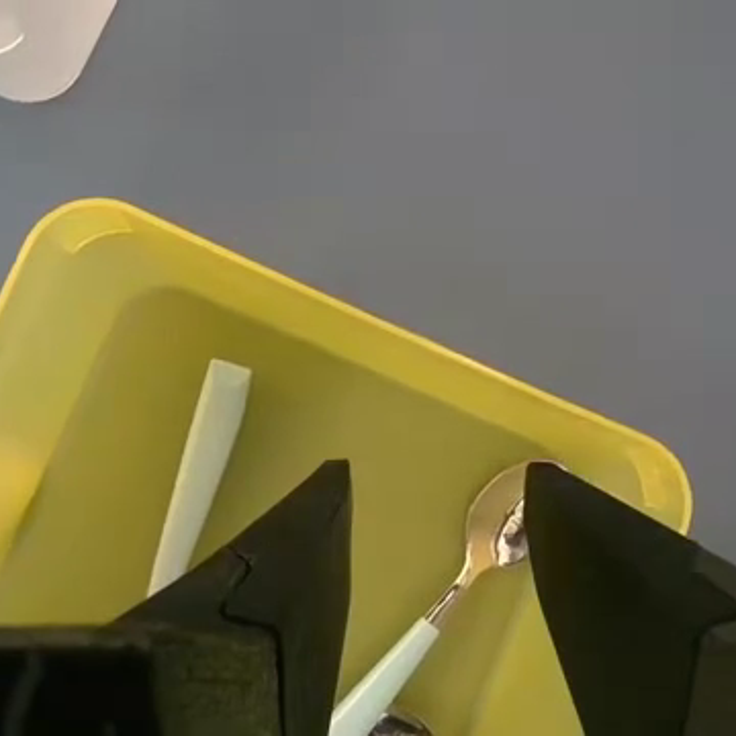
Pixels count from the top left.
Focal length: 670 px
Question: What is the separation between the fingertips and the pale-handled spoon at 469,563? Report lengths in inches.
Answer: 5.2 in in a straight line.

